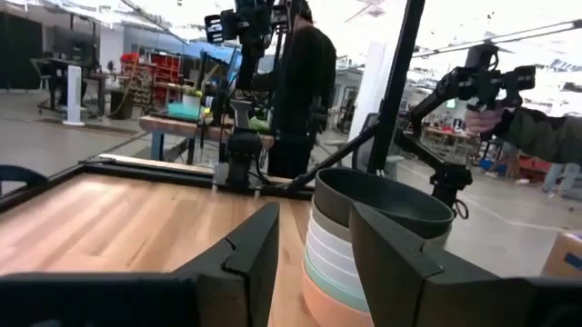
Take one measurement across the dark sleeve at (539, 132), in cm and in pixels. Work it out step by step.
True span ≈ 11.8 cm
Edges: (536, 155), (543, 113)
Apparent span = √((543 - 536)² + (155 - 113)²) = 43 px
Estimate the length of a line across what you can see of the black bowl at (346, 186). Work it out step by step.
True span ≈ 14.5 cm
Edges: (314, 192), (452, 214)
Apparent span = √((452 - 314)² + (214 - 192)²) = 140 px
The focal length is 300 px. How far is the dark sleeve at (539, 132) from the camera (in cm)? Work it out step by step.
Depth = focal length × true span / apparent span = 300 × 11.8 / 43 = 82.3 cm
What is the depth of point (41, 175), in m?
0.56
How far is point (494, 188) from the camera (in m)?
4.98
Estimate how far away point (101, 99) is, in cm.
507.4
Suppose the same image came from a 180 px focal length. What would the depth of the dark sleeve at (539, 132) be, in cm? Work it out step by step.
Depth = focal length × true span / apparent span = 180 × 11.8 / 43 = 49.4 cm
